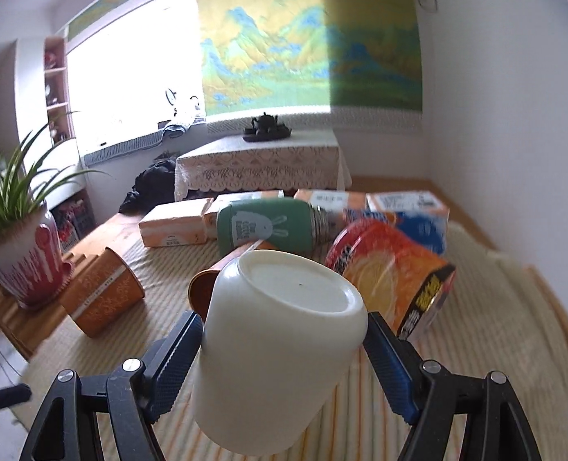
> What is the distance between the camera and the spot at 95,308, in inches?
7.6 inches
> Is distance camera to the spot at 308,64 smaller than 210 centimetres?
yes
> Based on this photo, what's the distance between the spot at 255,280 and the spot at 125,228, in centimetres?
142.9 centimetres
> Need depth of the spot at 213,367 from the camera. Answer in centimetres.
8.9 centimetres
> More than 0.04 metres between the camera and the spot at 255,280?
yes
